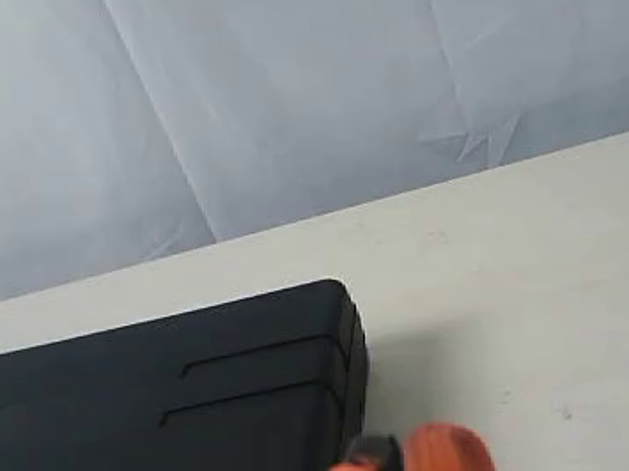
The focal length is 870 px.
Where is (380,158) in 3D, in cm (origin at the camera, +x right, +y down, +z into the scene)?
(5.6, -6.6, 74.2)

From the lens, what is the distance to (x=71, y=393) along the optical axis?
45.3 centimetres

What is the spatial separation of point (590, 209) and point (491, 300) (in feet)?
0.370

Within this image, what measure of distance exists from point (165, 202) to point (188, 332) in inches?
12.68

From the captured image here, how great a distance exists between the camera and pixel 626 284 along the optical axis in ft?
1.560

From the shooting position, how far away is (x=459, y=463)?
3.99 inches

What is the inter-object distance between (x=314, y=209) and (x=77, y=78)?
0.218 metres

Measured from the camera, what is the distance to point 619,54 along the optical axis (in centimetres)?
68.9

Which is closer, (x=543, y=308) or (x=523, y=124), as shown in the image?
(x=543, y=308)

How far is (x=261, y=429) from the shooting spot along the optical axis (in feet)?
1.226

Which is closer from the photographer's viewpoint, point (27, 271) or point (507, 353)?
point (507, 353)

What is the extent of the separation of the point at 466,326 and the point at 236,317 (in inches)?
5.10

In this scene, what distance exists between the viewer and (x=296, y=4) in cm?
69.0

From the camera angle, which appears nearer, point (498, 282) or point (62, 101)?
point (498, 282)

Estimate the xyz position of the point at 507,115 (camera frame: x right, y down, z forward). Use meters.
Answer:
(0.160, -0.100, 0.718)

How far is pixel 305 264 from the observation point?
2.076 feet

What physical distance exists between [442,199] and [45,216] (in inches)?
14.10

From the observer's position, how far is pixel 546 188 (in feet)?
2.013

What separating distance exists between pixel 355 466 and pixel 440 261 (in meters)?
0.476

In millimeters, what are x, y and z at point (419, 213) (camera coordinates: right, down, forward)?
(78, -17, 647)

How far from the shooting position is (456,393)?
0.439 metres
